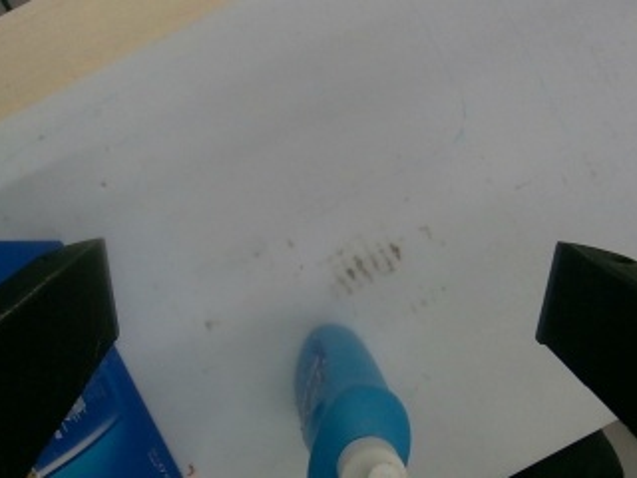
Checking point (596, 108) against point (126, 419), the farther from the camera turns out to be point (596, 108).
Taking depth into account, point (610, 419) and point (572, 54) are 0.338 m apart.
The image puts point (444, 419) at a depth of 0.407 m.
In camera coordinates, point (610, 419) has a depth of 0.424 m.
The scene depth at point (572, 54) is 0.410 m.
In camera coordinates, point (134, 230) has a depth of 0.372 m.
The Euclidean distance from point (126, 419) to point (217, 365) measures 0.086 m.
